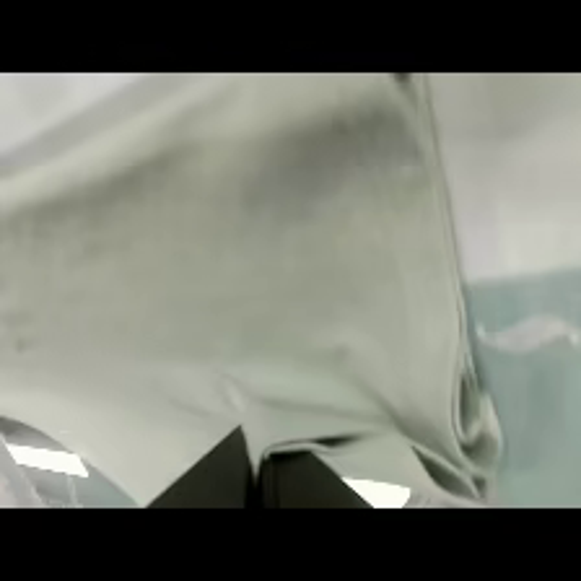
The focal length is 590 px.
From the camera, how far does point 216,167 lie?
26.6 cm

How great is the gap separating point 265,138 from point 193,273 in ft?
0.277

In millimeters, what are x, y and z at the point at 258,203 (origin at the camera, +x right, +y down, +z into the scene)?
(3, -52, 259)

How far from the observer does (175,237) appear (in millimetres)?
300

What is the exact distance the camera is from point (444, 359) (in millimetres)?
230

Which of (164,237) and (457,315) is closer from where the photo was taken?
(457,315)

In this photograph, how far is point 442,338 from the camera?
22.7cm

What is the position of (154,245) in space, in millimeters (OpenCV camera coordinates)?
(-51, -41, 312)

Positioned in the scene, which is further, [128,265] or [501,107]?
[128,265]

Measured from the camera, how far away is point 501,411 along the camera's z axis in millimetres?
224

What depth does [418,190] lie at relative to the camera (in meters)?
0.211

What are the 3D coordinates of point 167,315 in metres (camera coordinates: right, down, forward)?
(-0.046, -0.004, 0.325)

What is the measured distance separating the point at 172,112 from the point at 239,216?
5.7 cm

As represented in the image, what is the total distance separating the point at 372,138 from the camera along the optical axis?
21.5cm

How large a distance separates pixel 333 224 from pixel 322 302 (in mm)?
35

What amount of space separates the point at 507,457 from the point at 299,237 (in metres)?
0.120

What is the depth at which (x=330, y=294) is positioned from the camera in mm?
252

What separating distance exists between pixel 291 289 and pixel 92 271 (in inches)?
5.71

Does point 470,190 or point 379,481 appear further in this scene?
point 379,481

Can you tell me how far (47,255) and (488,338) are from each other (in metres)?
0.271

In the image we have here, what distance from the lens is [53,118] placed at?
0.325m
